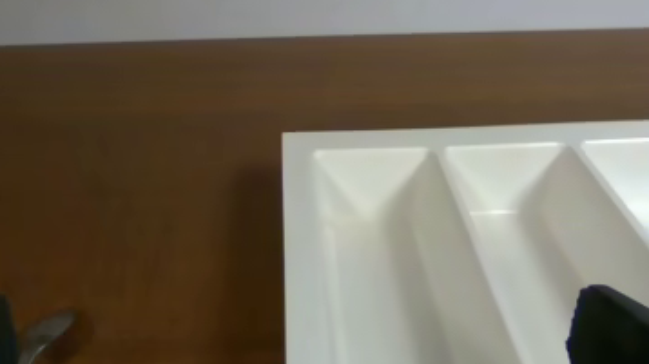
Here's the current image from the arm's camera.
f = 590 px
> Let me know the depth of the spoon at pixel (44, 334).
1: 29.1 cm
2: 55.9 cm
1: 29.1 cm
> To get the tool pointing straight at the spoon at pixel (44, 334), which way do I go and by how much?
1: 12.6 cm to the right, then 15.5 cm down
2: 12.6 cm to the right, then 15.5 cm up
3: 12.6 cm to the left, then 15.5 cm down
4: 12.6 cm to the left, then 15.5 cm up
3: 12.6 cm to the left, then 15.5 cm down
